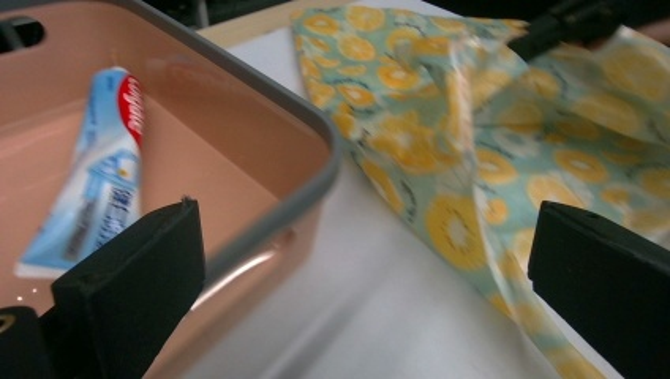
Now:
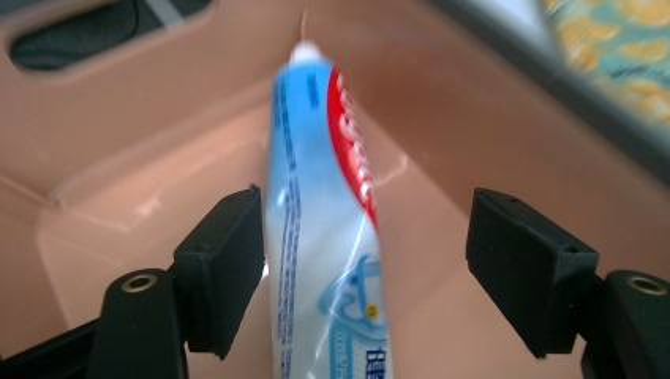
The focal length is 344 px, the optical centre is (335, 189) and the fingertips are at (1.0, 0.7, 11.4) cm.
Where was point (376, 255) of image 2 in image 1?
[134, 152]
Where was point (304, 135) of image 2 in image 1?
[101, 104]
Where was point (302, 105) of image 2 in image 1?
[103, 90]
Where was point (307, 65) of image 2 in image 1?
[108, 72]
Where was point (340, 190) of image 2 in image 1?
[117, 124]
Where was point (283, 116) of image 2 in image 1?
[91, 99]
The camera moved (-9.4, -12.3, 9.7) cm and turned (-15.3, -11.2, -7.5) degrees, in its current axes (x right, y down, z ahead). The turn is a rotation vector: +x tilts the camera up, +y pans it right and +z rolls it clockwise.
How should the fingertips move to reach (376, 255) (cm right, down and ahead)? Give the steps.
In image 1: (134, 152)
Lens distortion: small
Without the rotation = (134, 152) rotated by (15.3, 11.2, 7.5) degrees = (217, 40)
Disparity in y = 40 - 255 = -215 px
Pixels from centre = 40 - 189 = -149 px
Depth = (focal length * move down - pixels from centre * move ahead) / disparity = (344 * (-12.3) - (-149) * 9.7) / (-215) = (-4231.2 - (-1445.3)) / (-215) = -2785.9 / (-215) = 13.0 cm
Right of the camera = (x - centre x) * depth / focal length = (376 - 335) * 13.0 / 344 = 1.5 cm
Down from the camera = (y - centre y) * depth / focal length = (255 - 189) * 13.0 / 344 = 2.5 cm
From the fingertips = (right, down, depth) - fingertips = (1.5, 2.5, 13.0) - (1.0, 0.7, 11.4) = (0.5, 1.8, 1.6) cm
Between the fingers? no
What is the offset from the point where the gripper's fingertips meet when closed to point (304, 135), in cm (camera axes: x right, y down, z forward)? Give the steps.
In image 1: (101, 104)
Lens distortion: small
Without the rotation = (101, 104) rotated by (15.3, 11.2, 7.5) degrees = (187, -15)
Disparity in y = -15 - 135 = -150 px
Pixels from centre = -15 - 189 = -204 px
Depth = (focal length * move down - pixels from centre * move ahead) / disparity = (344 * (-12.3) - (-204) * 9.7) / (-150) = (-4231.2 - (-1978.8)) / (-150) = -2252.4 / (-150) = 15.0 cm
Right of the camera = (x - centre x) * depth / focal length = (304 - 335) * 15.0 / 344 = -1.4 cm
Down from the camera = (y - centre y) * depth / focal length = (135 - 189) * 15.0 / 344 = -2.4 cm
From the fingertips = (right, down, depth) - fingertips = (-1.4, -2.4, 15.0) - (1.0, 0.7, 11.4) = (-2.4, -3.1, 3.6) cm
Between the fingers? no
